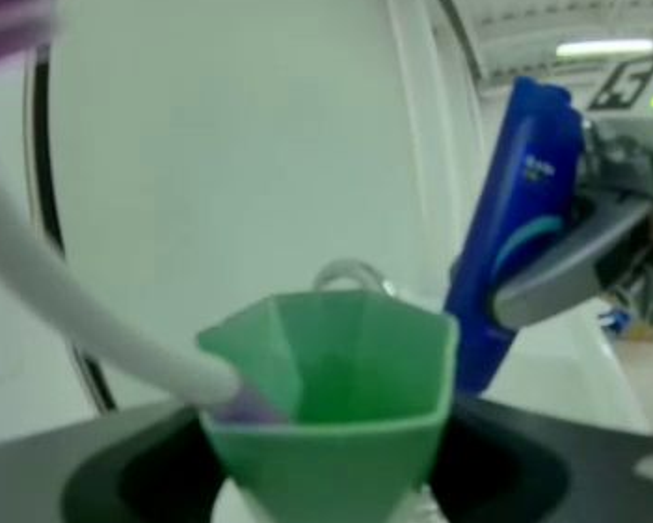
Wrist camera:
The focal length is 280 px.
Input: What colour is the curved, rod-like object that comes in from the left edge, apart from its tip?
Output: Most of the curved object is white.
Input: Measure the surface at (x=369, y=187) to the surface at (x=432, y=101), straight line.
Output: 809 mm
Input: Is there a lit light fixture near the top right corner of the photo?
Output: Yes, a bright light fixture is visible near the top right corner.
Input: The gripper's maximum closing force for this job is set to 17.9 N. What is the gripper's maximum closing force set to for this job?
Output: The maximum closing force is set to 17.9 N.
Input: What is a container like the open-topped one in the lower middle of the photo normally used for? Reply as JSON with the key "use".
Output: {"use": "holding drinks or small items"}
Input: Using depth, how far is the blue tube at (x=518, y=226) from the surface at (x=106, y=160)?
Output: 474 mm
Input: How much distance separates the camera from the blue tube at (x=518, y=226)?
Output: 130 mm
